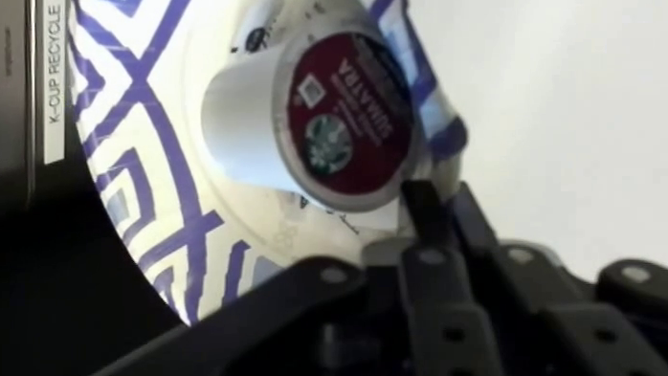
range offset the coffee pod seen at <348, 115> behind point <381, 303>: 2.2 in
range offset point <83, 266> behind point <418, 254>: 10.6 in
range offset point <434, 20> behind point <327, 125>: 8.4 in
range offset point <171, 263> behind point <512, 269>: 4.1 in
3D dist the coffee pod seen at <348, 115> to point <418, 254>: 2.4 in
